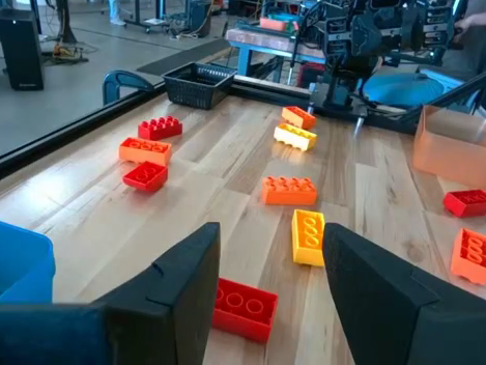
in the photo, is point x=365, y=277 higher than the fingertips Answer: no
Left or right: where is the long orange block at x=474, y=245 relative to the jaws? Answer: right
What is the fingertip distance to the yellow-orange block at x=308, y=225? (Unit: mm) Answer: 254mm
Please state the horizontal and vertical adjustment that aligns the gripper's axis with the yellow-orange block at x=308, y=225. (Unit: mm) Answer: right: 54mm, down: 110mm
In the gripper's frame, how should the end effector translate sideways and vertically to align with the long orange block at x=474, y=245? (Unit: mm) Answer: right: 238mm, down: 134mm
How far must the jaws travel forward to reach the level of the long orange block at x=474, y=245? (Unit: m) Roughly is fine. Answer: 0.22m
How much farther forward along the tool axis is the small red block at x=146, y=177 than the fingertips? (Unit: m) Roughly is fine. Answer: 0.27m
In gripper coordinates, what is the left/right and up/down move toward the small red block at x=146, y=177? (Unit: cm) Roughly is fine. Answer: left: 13cm, down: 7cm
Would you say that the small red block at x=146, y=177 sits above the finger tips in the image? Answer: yes
